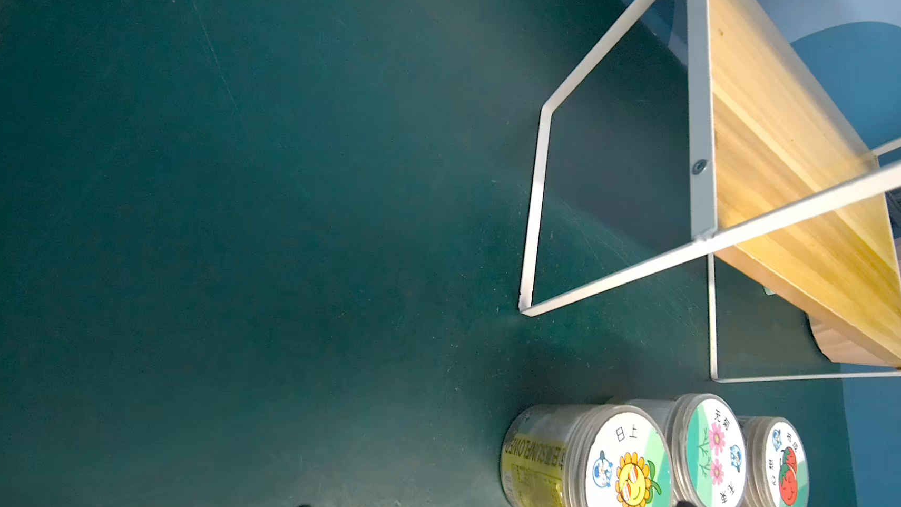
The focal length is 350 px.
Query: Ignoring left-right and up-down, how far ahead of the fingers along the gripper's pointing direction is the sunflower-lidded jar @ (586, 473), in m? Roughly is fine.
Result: 0.07
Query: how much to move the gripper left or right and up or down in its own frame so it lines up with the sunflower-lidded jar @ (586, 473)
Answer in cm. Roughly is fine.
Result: 5 to the right, 7 down
